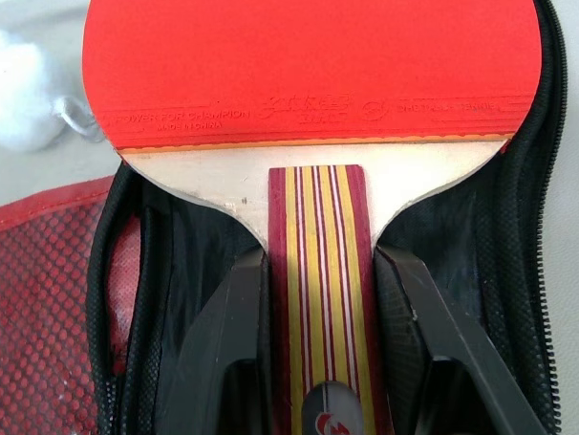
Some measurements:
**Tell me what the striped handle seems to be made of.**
The handle seems to be made of wood.

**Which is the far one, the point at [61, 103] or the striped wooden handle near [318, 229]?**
The point at [61, 103].

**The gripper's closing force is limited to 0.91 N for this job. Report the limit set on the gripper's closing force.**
0.91 N

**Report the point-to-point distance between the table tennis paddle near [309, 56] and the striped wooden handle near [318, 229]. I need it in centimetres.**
Approximately 5.2cm.

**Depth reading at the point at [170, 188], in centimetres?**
Approximately 10.1cm.

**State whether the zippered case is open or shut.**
Open

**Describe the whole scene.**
A table tennis paddle with red rubber and a striped handle is held between two dark gripper fingers. Behind it is a black zippered case, with red mesh material at the lower left. A fluffy white object sits on the pale surface at the upper left.

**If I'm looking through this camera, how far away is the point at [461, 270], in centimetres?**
Approximately 12.1cm.

